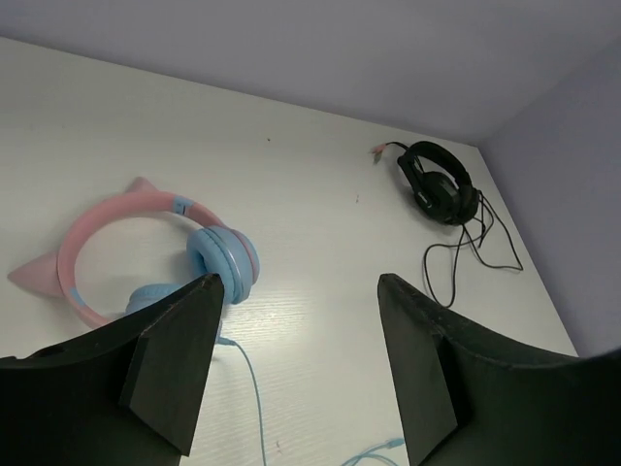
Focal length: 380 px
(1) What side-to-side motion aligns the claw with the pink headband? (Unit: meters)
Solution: Left by 0.248 m.
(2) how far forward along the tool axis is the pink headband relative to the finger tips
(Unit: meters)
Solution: 0.120 m.
